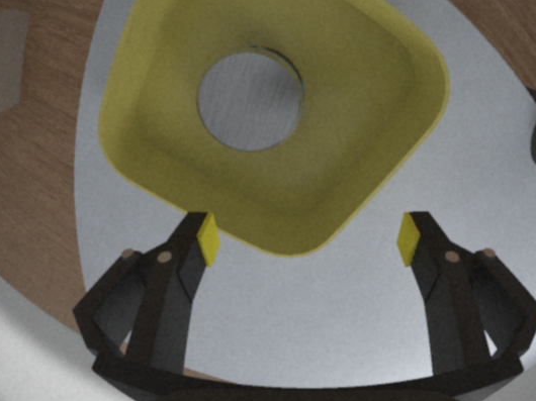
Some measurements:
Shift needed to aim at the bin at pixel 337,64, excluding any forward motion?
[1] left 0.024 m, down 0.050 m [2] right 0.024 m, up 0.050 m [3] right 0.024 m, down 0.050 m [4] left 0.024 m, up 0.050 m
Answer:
2
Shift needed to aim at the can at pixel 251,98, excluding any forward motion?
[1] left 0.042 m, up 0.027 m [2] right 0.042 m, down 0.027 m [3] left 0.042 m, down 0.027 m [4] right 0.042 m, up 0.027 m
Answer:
1
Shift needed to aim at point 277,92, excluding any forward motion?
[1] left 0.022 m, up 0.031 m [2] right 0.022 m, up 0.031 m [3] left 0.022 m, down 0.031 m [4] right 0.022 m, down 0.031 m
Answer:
1
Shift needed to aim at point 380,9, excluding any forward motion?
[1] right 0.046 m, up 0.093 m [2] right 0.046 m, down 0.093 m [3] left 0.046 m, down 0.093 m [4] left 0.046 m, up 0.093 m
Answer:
1
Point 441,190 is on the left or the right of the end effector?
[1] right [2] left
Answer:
1
